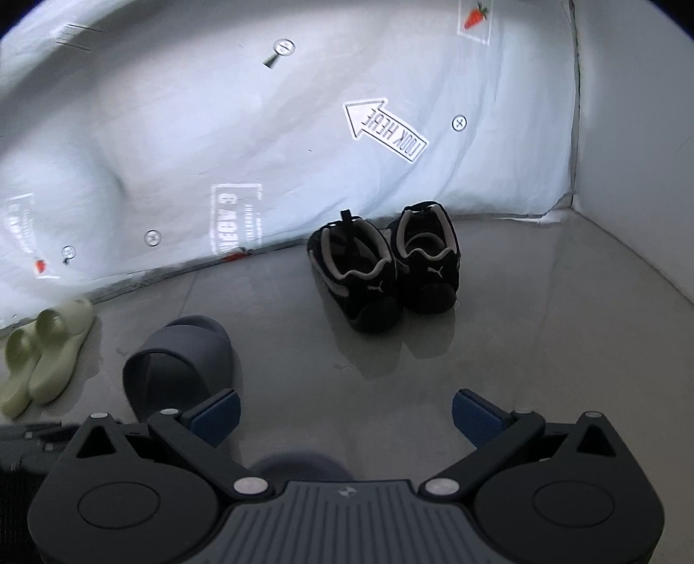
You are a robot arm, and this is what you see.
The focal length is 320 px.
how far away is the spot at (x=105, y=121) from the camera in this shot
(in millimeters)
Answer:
336 millimeters
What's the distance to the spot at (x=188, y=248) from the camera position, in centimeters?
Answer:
48.3 centimeters
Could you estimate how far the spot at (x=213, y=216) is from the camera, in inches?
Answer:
18.2 inches
